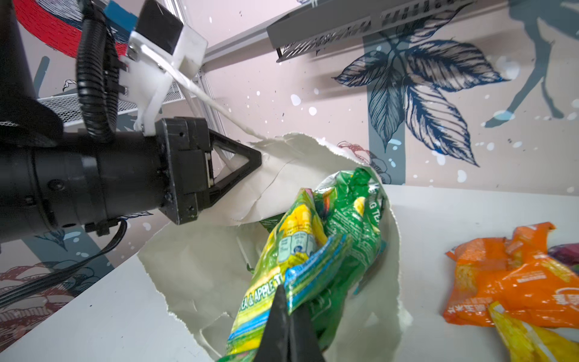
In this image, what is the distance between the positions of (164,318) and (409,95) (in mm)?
643

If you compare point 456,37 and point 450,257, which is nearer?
point 450,257

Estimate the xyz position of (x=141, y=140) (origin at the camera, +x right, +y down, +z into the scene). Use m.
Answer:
(-0.101, -0.025, 0.140)

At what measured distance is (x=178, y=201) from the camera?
130mm

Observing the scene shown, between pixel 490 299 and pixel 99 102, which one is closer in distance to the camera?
pixel 99 102

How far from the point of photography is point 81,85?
101 mm

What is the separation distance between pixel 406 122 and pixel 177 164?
517 millimetres

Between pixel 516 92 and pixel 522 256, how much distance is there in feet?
1.07

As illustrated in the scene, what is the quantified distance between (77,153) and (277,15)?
1.740 feet

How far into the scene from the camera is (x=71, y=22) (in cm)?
46.9

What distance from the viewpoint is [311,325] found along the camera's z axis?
0.07 metres

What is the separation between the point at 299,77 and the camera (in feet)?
1.86

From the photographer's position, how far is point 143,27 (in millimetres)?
133

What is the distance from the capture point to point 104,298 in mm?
421

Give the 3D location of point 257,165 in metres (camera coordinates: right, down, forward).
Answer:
(-0.032, -0.014, 0.222)

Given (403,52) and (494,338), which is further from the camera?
(403,52)

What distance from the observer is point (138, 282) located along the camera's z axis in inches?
17.22
